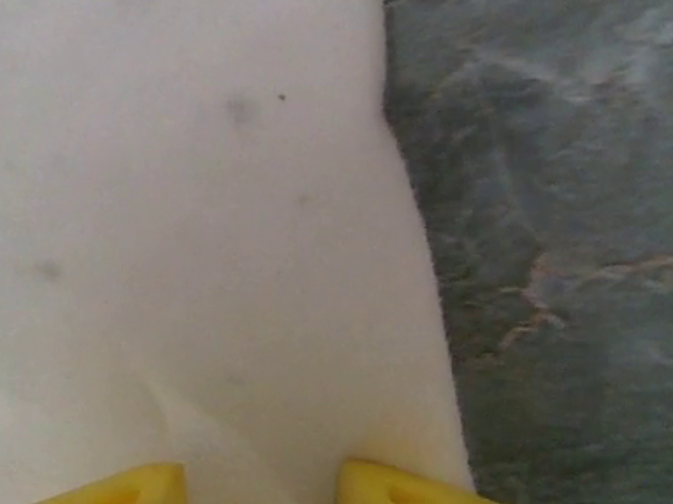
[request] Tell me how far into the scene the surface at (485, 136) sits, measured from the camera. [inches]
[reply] Approximately 3.6 in
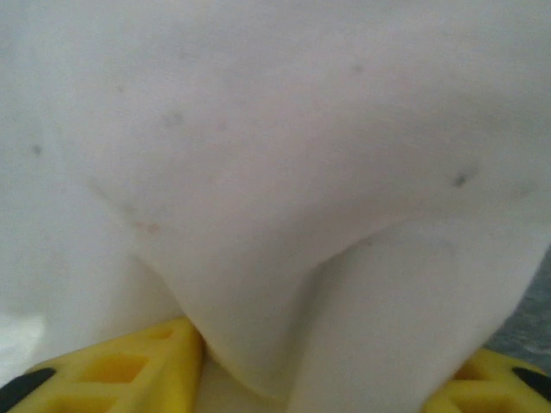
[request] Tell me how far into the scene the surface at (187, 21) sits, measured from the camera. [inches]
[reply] Approximately 3.7 in
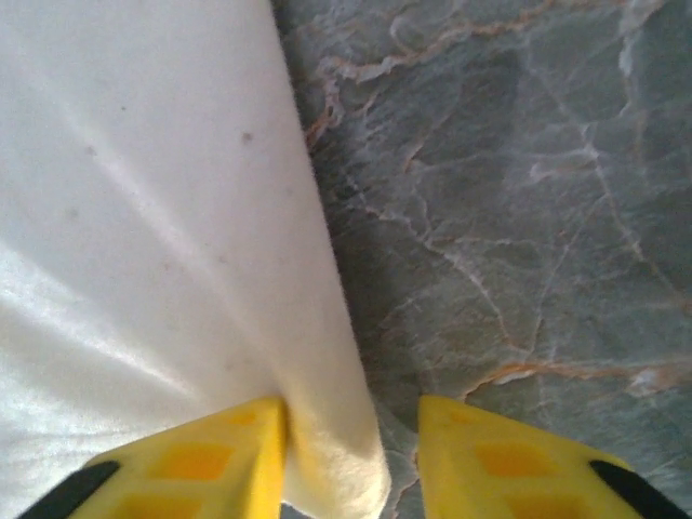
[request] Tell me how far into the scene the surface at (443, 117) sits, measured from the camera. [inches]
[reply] Approximately 2.9 in
